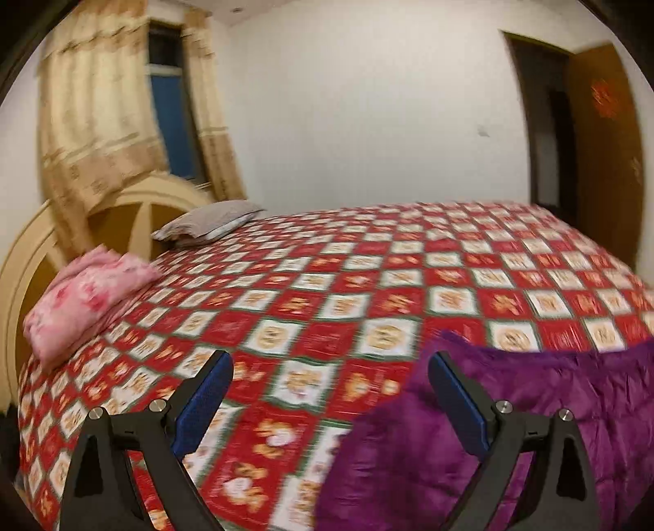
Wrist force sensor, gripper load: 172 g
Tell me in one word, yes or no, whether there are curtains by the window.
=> Yes
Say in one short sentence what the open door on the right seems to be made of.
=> The door seems to be made of wood.
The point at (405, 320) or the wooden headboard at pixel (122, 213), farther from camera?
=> wooden headboard at pixel (122, 213)
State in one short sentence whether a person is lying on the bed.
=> No, nobody is lying on the bed.
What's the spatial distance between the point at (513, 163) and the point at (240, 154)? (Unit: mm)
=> 2316
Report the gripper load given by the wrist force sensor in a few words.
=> 172 g
